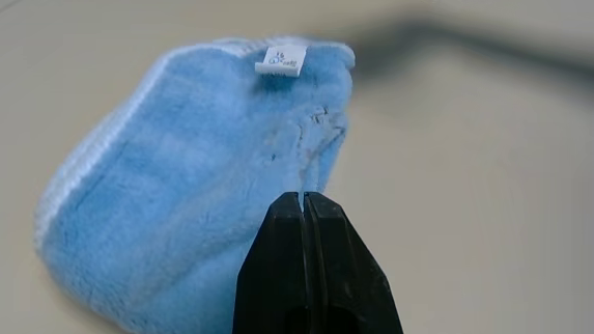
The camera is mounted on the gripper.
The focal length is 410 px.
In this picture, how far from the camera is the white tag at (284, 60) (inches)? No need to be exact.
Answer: About 9 in from the camera.
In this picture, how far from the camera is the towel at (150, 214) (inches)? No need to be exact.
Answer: About 7 in from the camera.
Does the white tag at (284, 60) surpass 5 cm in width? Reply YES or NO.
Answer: NO
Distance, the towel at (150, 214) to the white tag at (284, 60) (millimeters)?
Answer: Roughly 119 mm in a straight line.
